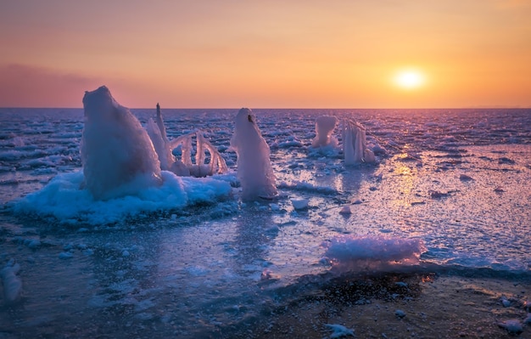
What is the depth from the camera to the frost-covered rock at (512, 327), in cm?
302.0
